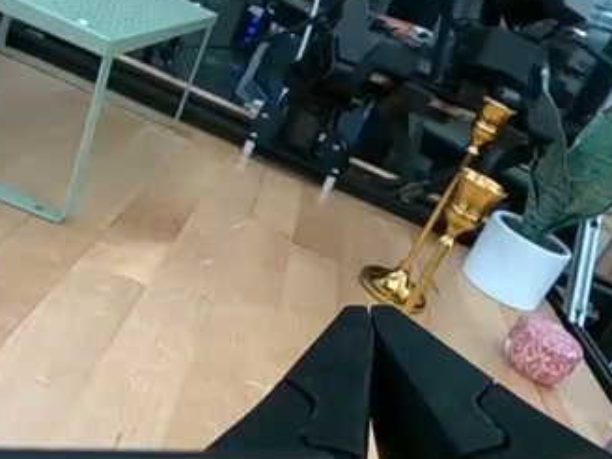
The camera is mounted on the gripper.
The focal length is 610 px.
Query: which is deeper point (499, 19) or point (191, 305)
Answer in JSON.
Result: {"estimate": "point (499, 19)"}
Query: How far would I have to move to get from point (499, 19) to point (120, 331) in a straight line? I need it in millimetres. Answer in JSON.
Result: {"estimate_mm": 420}
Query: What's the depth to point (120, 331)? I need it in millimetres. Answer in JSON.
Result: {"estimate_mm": 354}
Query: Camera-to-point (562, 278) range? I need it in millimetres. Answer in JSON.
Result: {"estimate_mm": 729}
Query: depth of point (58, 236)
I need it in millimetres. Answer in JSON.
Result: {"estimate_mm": 412}
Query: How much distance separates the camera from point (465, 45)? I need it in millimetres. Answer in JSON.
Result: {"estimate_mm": 509}
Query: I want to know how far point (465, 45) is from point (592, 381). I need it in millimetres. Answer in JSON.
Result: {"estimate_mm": 341}
